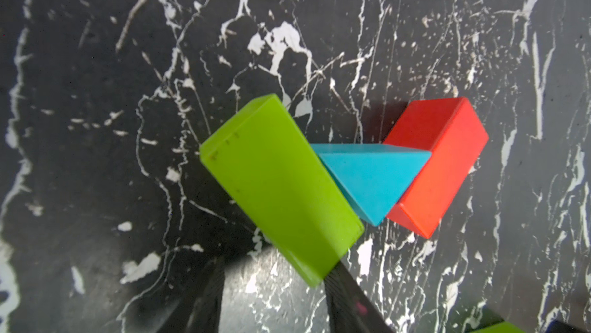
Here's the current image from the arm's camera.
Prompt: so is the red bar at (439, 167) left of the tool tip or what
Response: No.

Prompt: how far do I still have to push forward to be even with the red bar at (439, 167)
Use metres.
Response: About 0.018 metres.

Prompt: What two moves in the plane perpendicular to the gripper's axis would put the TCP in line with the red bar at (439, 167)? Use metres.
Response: Go 0.070 metres right and 0.036 metres up.

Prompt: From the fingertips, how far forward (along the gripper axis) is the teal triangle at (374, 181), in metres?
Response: About 0.005 metres along the axis.

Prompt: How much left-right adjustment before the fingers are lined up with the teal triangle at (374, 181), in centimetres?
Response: 3.7 centimetres right or so.

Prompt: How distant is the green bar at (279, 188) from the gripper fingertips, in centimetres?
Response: I estimate 4.6 centimetres.

